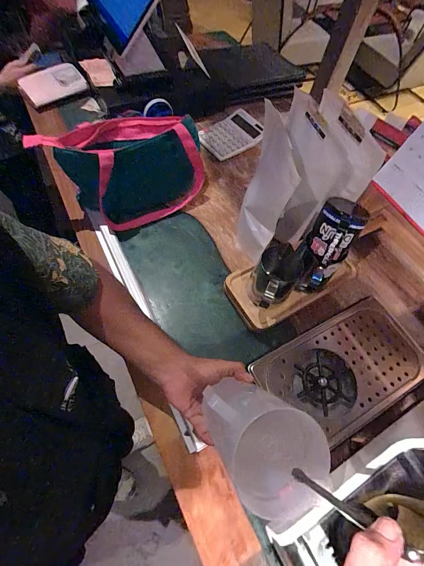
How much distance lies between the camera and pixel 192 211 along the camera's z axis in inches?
28.66

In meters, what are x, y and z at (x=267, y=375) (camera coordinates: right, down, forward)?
(0.099, 0.164, 0.522)

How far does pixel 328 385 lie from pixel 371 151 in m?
0.42

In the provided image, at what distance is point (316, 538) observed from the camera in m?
0.34

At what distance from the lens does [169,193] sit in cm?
71.7

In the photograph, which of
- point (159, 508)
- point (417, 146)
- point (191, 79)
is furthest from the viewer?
point (159, 508)

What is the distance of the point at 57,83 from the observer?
89.2 cm

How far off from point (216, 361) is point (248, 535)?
0.26 m

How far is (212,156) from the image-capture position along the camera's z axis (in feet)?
2.77

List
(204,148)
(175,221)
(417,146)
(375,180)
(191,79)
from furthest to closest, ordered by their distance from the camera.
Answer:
(191,79) > (204,148) > (175,221) > (375,180) > (417,146)

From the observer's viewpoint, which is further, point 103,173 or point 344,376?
point 103,173

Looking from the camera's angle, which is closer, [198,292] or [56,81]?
[198,292]

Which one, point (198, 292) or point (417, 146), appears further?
point (198, 292)

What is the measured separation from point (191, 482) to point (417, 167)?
0.61 metres

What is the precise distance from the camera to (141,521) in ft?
3.68

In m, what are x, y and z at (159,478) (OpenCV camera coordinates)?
(-0.210, 0.783, 1.176)

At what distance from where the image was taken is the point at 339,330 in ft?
1.85

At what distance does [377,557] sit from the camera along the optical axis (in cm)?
19.6

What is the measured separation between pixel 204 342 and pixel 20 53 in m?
0.97

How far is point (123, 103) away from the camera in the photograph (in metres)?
0.84

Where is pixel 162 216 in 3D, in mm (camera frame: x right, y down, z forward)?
(-119, -160, 705)

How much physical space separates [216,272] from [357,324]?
1.003 feet

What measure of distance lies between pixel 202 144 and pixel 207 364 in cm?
66.4
